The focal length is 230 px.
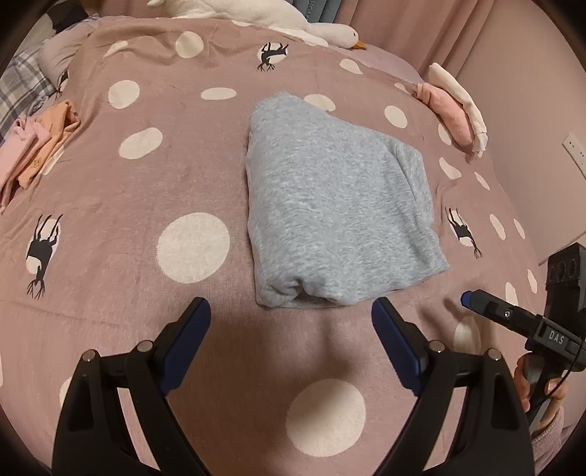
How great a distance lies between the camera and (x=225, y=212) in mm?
190

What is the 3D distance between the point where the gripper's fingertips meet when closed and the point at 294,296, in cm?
1.2

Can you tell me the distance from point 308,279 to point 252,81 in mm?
399

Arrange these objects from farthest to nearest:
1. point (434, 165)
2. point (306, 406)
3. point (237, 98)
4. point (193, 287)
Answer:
point (434, 165), point (237, 98), point (193, 287), point (306, 406)

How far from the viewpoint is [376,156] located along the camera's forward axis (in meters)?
0.22

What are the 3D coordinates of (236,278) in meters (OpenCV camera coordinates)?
(-0.042, 0.028, 0.162)

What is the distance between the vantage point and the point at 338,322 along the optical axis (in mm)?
164

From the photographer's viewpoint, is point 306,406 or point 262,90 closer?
point 306,406

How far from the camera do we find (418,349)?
2.73 inches

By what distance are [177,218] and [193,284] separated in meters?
0.06

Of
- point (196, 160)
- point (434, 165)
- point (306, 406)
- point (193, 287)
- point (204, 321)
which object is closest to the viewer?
point (204, 321)

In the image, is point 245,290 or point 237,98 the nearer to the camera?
point 245,290

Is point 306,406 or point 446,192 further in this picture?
point 446,192

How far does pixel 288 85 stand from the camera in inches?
14.10

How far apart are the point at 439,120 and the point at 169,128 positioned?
614 mm

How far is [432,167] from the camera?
0.35 metres

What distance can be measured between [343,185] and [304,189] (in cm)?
4.7

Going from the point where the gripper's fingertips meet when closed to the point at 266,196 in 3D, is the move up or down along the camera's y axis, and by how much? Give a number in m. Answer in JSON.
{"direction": "up", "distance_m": 0.065}

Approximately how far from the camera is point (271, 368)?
0.14 m

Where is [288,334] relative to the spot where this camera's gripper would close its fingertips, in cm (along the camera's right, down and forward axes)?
(-0.3, 3.2, 2.0)

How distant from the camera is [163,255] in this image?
0.512 ft

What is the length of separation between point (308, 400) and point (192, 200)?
19.0 cm

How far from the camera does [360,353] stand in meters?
0.15

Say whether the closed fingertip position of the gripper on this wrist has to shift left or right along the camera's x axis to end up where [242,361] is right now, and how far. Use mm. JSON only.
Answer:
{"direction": "left", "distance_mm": 34}

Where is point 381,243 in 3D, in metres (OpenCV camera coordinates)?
(0.075, 0.002, 0.180)

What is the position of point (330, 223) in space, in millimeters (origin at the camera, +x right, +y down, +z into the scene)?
(27, -13, 165)

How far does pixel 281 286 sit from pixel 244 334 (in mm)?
48
